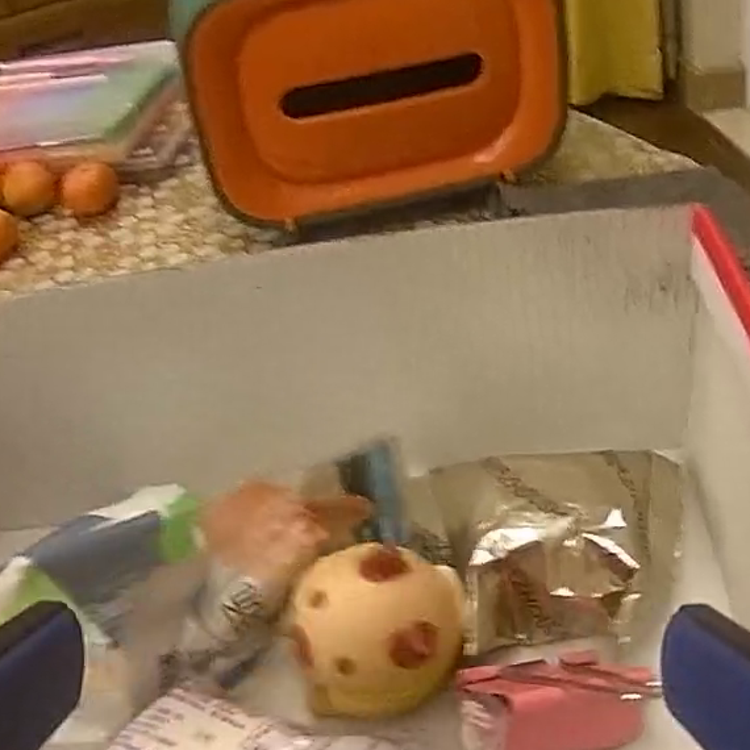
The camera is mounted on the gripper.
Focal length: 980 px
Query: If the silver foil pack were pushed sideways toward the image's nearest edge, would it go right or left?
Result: right
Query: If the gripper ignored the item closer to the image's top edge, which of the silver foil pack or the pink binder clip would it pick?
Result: the pink binder clip
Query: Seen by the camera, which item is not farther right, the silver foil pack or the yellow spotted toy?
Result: the yellow spotted toy
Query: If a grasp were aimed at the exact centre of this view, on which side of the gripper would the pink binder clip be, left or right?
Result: right
